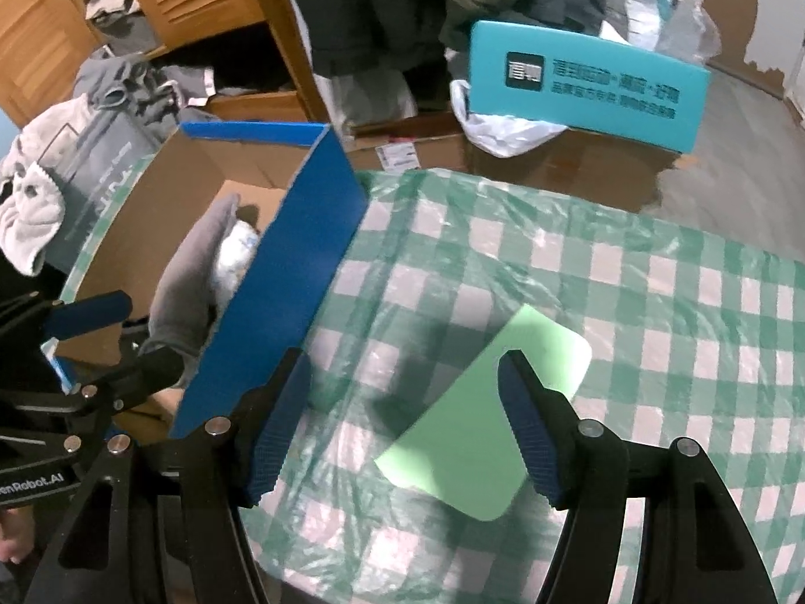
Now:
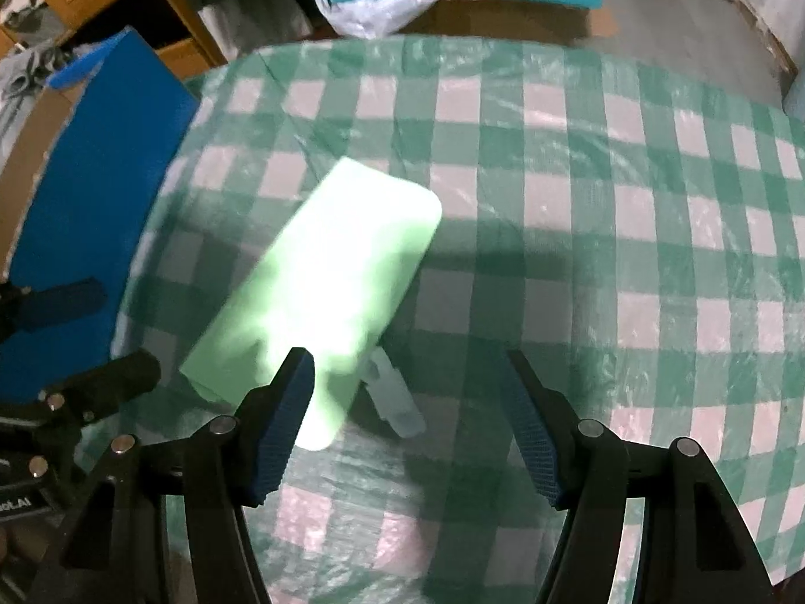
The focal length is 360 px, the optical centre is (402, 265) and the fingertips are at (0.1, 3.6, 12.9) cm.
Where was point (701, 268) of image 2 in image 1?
[740, 397]
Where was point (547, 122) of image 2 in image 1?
[662, 289]
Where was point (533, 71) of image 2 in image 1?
[657, 245]
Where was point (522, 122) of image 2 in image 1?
[647, 288]
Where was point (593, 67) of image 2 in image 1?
[697, 245]
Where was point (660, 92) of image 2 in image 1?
[736, 264]
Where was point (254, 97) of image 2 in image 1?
[438, 222]
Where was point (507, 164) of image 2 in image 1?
[635, 321]
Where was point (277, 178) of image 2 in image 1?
[467, 309]
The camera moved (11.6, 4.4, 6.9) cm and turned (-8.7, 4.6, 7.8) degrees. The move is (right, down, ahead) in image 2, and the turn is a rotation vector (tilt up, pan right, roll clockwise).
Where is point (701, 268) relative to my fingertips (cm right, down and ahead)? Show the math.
In image 1: (740, 397)
Lens distortion: too large to triangulate
Estimated depth ~ 17.1 cm
Right of the camera ~ 19.0 cm
Down from the camera ~ 0.2 cm
Offset = (right, down, depth) - fingertips = (19.0, 0.2, 17.1) - (0.1, 3.6, 12.9) = (18.9, -3.4, 4.2) cm
Is that point where the fingertips would close? no
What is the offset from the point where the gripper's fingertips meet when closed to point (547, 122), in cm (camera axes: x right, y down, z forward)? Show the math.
In image 1: (662, 289)
Lens distortion: too large to triangulate
Estimated depth ~ 21.1 cm
Right of the camera ~ 9.5 cm
Down from the camera ~ -9.5 cm
Offset = (right, down, depth) - fingertips = (9.5, -9.5, 21.1) - (0.1, 3.6, 12.9) = (9.4, -13.1, 8.2) cm
Is that point where the fingertips would close? no
